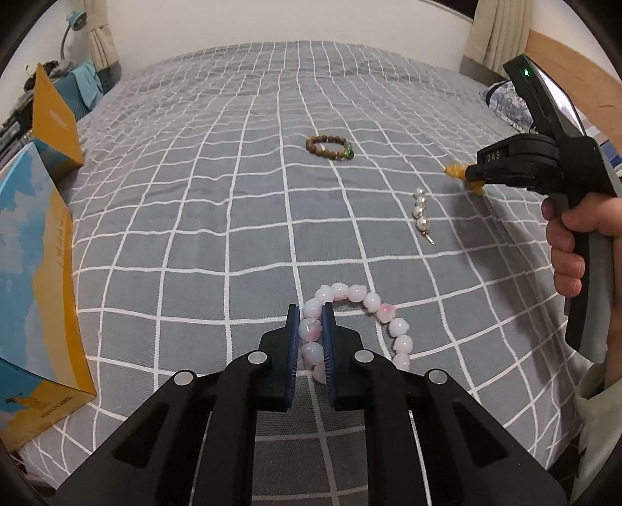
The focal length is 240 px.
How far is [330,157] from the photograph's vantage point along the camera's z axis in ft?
0.769

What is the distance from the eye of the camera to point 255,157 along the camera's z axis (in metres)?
0.237

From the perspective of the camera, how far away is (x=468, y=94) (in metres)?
0.636

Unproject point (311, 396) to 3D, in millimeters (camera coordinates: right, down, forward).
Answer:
(1, 76, 114)

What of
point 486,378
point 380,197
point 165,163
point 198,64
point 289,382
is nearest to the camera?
point 289,382

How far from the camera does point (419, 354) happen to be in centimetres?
12.9

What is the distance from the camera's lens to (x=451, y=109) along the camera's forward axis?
1.644ft

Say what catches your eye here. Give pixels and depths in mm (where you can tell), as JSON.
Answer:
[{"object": "brown wooden bead bracelet", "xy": [328, 146]}, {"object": "pink bead bracelet", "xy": [388, 315]}, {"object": "bed", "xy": [217, 218], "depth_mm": 186}]

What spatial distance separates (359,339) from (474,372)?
10.0 centimetres

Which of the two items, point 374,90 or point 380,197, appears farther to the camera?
point 374,90

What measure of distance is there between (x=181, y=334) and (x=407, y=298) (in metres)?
0.150

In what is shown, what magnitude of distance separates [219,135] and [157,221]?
0.531 ft

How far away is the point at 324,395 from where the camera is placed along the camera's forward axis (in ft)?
0.377

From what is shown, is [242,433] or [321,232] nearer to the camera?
[242,433]

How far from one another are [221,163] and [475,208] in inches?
11.12

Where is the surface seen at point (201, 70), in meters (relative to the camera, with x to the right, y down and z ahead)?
(-0.374, -0.641, 0.577)

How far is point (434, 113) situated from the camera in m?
0.445

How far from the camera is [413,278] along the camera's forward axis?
0.529ft
